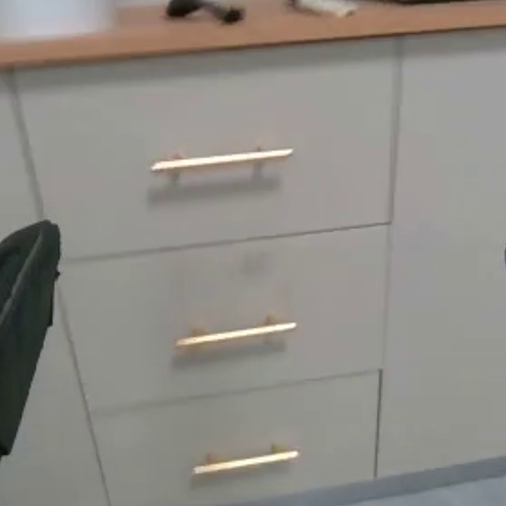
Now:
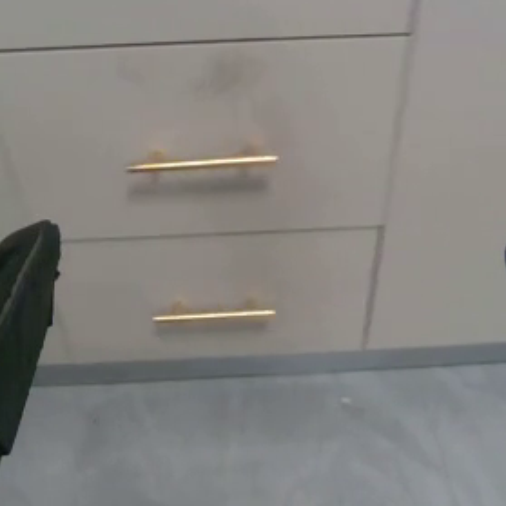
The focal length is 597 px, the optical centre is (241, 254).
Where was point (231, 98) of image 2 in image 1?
[256, 282]
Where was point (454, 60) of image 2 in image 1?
[423, 239]
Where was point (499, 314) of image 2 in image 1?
[490, 430]
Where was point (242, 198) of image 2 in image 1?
[266, 358]
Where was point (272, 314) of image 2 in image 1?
[295, 455]
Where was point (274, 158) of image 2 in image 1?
[292, 325]
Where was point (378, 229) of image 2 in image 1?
[379, 372]
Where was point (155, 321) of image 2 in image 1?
[192, 473]
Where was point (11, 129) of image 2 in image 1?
[78, 322]
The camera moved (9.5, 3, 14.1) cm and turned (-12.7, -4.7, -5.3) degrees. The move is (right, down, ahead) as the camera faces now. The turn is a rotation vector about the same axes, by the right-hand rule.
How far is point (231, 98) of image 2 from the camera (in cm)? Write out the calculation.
In image 1: (256, 282)
Lens distortion: small
Corrected for the turn = (256, 282) rotated by (12.7, 4.7, 5.3) degrees = (309, 152)
Parallax in x = 309 − 231 = 78 px
Pixels from centre = 309 − 241 = 68 px
Depth = (focal length × move right − pixels from centre × move ahead) ÷ parallax = (597 × 9.5 − 68 × 14.1) ÷ 78 = (5671.5 − 958.8) ÷ 78 = 4712.7 ÷ 78 = 60.4 cm
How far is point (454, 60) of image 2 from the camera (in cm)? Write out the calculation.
In image 1: (423, 239)
Lens distortion: small
Corrected for the turn = (423, 239) rotated by (12.7, 4.7, 5.3) degrees = (491, 122)
Parallax in y = 122 − 60 = 62 px
Pixels from centre = 122 − 254 = -132 px
Depth = (focal length × move down − pixels from centre × move ahead) ÷ parallax = (597 × 3 − (-132) × 14.1) ÷ 62 = (1791 − (-1861.2)) ÷ 62 = 3652.2 ÷ 62 = 58.9 cm
